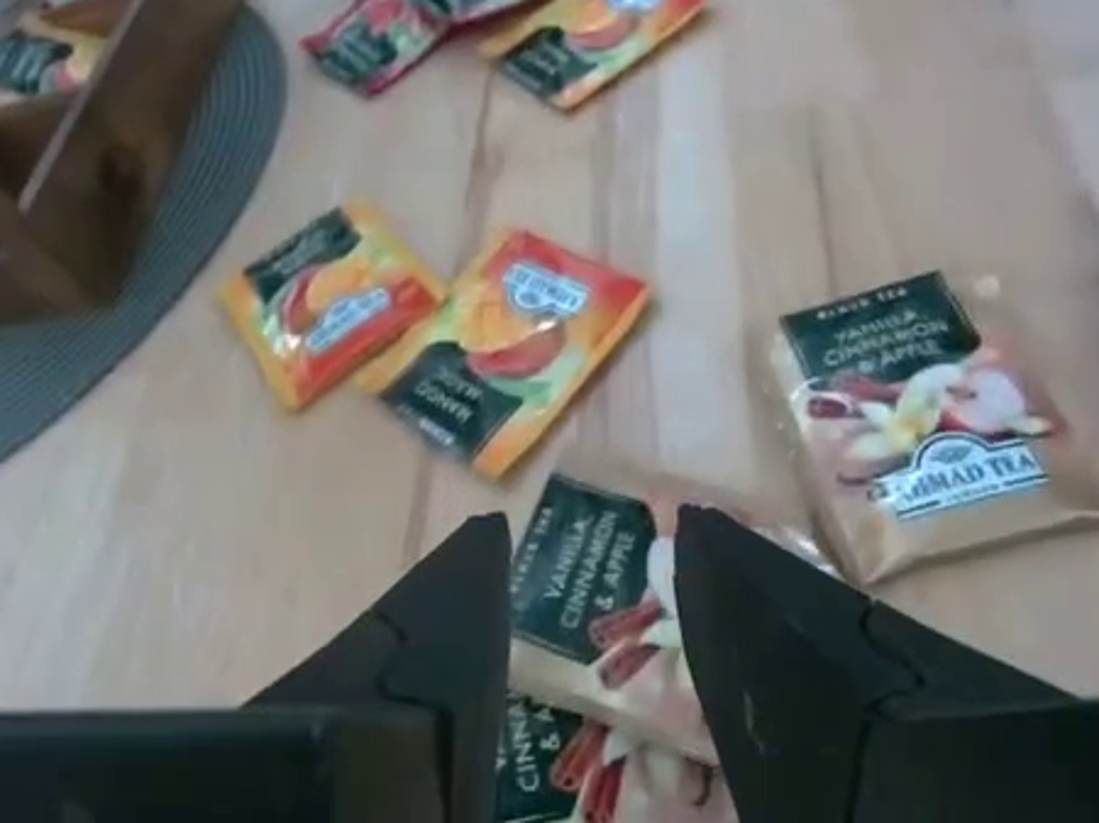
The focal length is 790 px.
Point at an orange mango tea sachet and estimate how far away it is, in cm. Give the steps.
Pixel: (487, 369)
Edges: (425, 436), (577, 254)
Apparent span = √((577 - 425)² + (436 - 254)²) = 237 px
Actual span ≈ 7.4 cm
Distance from the camera = focal length × actual span / apparent span = 790 × 7.4 / 237 = 24.7 cm
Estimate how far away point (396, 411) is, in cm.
24.0
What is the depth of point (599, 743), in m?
0.162
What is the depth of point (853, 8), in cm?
28.1
